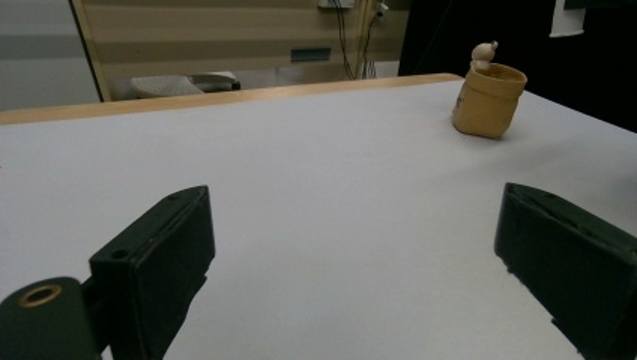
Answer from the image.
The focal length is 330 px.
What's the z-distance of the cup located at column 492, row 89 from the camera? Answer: 15.0 in
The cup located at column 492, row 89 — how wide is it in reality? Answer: 2.6 in
